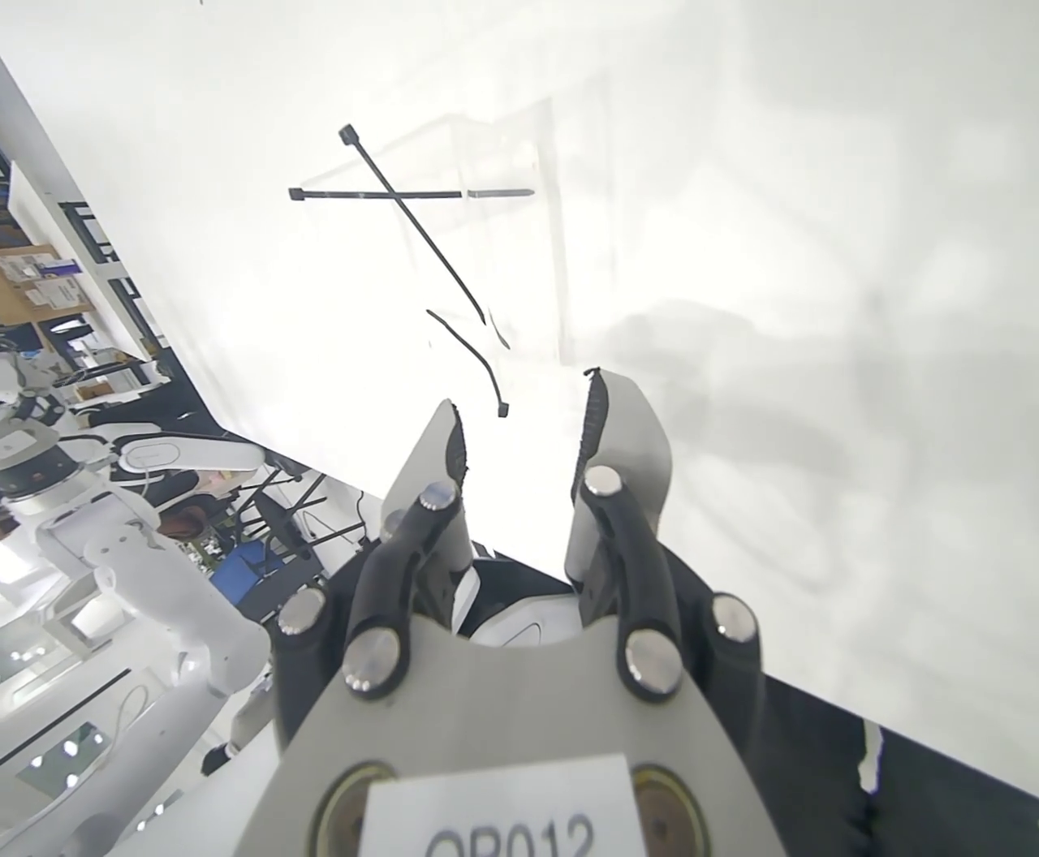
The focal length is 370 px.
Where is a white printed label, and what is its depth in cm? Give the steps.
Pixel: (575, 807)
Endpoints: (367, 805), (635, 805)
Size in the image = 635 - 367 = 268 px
Actual size ≈ 3.3 cm
Distance = focal length * actual size / size in the image = 370 * 3.3 / 268 = 4.6 cm
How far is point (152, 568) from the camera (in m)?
0.499
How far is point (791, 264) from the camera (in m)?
0.107
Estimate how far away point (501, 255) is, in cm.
16.1
